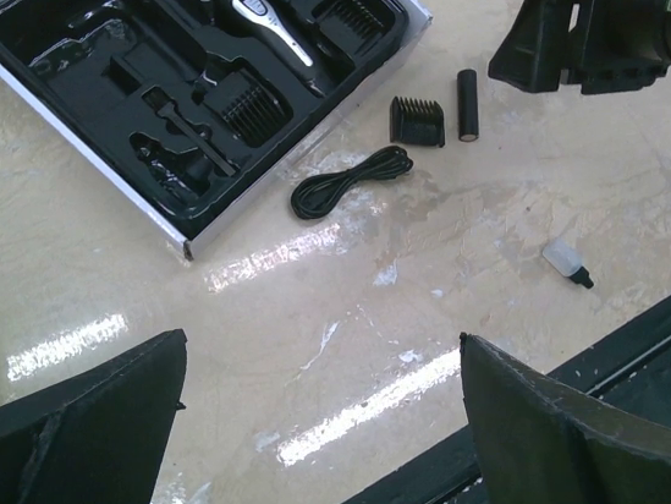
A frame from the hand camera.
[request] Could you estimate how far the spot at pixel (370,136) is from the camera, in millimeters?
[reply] 424
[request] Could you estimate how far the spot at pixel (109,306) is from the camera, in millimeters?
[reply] 350
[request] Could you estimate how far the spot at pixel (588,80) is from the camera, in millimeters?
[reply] 286
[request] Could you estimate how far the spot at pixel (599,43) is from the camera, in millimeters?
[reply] 273
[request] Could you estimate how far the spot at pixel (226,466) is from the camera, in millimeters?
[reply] 345
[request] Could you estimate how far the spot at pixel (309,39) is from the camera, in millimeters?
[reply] 382
